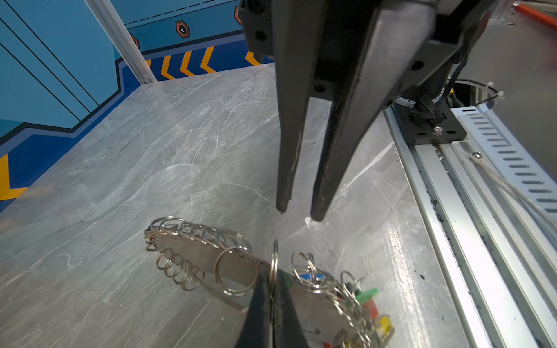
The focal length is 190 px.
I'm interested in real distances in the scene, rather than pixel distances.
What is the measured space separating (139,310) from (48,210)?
0.983 ft

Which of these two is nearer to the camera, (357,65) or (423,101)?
(357,65)

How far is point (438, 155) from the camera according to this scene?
262mm

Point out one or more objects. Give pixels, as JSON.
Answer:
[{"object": "keyring", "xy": [217, 277]}]

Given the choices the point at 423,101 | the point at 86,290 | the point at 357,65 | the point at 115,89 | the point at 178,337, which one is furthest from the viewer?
the point at 115,89

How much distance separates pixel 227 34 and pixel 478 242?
0.68 metres

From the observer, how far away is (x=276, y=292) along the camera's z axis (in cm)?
7.7

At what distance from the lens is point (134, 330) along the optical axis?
0.649 feet

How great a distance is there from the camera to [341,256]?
202 mm

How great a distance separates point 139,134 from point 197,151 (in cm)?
19.5

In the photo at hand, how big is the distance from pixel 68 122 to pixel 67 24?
9.68 inches

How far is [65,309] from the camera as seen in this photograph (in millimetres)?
226

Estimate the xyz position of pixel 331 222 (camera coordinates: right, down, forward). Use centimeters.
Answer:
(6.9, 5.7, 22.7)

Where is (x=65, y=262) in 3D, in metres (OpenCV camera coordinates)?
(-0.284, 0.119, 0.269)

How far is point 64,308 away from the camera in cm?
22.7

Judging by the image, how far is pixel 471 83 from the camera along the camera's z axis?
325mm

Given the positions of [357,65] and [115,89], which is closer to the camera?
[357,65]

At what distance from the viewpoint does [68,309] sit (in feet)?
0.74
